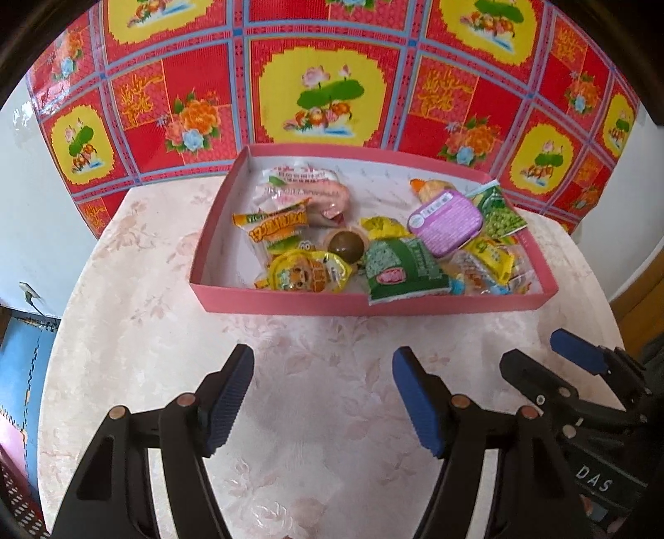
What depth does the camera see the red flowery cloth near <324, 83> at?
174 mm

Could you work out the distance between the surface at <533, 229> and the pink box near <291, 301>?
322 mm

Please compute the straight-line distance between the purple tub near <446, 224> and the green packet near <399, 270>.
80 mm

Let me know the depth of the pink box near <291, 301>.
139 mm

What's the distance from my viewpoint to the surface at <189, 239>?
188 mm

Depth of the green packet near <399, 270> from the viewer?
131 mm

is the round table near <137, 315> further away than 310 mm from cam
nope

